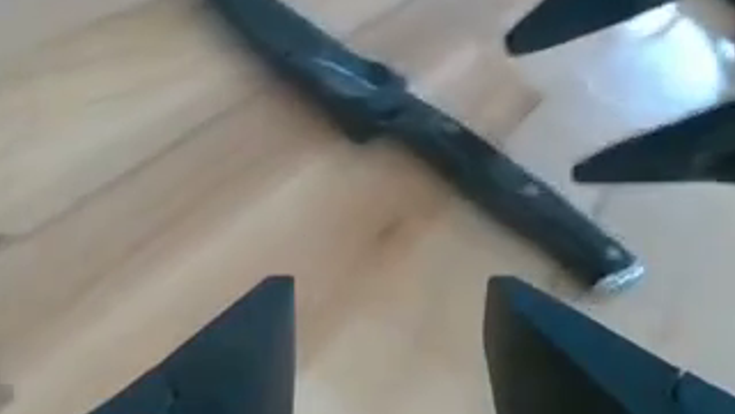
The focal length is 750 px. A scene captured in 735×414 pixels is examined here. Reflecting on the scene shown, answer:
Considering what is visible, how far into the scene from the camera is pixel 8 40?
0.225m

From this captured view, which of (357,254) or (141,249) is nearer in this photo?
(141,249)

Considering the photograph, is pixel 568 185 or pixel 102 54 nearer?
pixel 102 54

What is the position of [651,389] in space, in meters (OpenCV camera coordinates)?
(0.027, 0.017, 0.072)

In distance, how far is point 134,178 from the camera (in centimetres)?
21.5

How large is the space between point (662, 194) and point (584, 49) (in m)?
0.102

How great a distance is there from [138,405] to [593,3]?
0.235 meters

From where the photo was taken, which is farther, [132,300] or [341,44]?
[341,44]

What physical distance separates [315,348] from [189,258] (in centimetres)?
4.3

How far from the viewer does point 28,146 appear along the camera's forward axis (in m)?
0.206

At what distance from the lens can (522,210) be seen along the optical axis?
0.280 m

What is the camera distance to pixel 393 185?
26.6 cm

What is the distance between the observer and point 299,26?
28.1cm

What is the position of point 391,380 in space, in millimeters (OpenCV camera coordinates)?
(7, 49, 214)

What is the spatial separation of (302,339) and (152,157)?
2.82 inches

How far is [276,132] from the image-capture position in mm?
256

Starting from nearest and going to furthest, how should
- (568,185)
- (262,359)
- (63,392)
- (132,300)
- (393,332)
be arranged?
(262,359) → (63,392) → (132,300) → (393,332) → (568,185)

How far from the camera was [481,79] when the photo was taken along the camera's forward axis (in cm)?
33.8

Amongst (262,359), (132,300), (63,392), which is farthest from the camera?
(132,300)

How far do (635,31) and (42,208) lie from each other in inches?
14.78

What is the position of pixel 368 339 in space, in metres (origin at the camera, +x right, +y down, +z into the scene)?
(0.000, 0.038, 0.219)

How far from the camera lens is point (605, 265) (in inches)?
11.01

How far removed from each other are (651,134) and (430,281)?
0.083m
